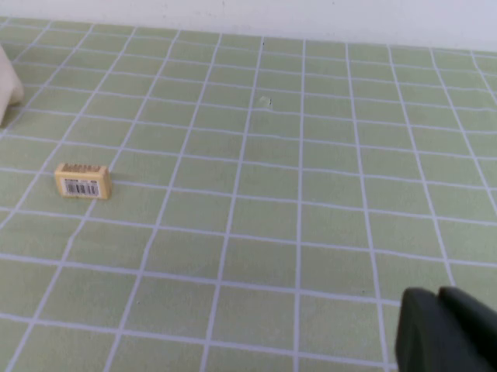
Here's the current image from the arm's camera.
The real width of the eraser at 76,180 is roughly 2.4 centimetres.
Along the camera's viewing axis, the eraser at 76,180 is 33.1 centimetres out.
